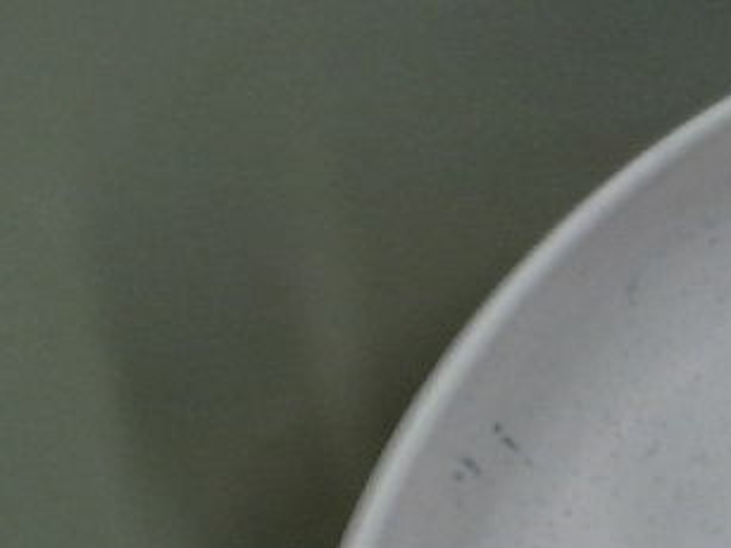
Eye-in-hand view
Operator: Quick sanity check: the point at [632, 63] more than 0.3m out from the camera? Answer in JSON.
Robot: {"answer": false}
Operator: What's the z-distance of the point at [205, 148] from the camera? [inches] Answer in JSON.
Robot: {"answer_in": 6.1}
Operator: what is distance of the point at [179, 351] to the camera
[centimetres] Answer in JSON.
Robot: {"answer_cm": 15.7}
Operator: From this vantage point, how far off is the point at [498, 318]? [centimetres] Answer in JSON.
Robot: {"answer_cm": 15.3}
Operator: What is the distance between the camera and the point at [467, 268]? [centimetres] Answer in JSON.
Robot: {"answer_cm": 16.9}
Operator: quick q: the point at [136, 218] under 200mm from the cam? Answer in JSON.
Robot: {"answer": true}
